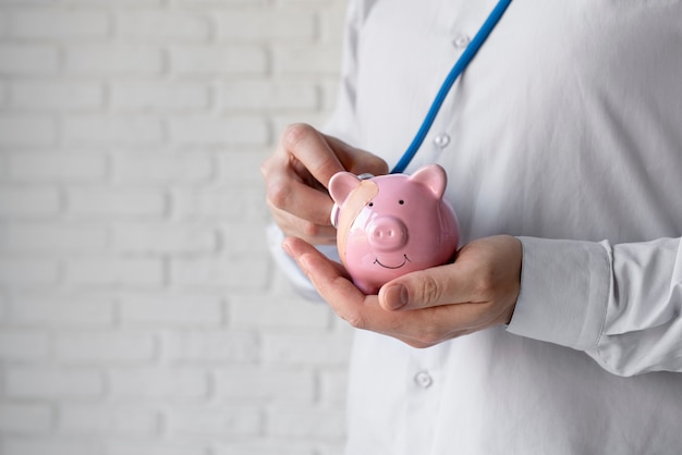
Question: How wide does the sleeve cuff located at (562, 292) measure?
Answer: Approx. 6.3 cm

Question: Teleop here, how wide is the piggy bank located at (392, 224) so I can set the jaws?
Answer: Approx. 8.5 cm

